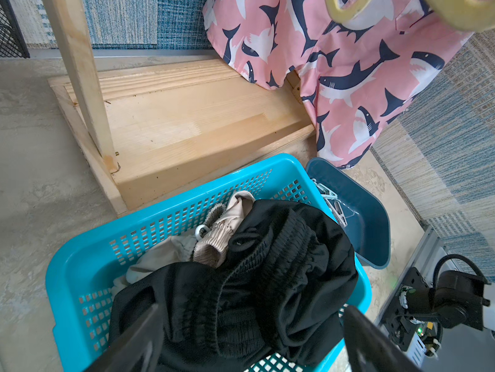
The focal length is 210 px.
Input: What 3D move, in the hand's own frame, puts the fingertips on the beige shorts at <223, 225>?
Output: Move 0.042 metres left, 0.079 metres down and 0.150 metres forward.
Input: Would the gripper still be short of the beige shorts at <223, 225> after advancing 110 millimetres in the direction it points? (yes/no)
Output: yes
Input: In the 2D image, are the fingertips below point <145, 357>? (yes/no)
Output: No.
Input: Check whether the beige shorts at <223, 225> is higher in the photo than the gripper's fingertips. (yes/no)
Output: Yes.
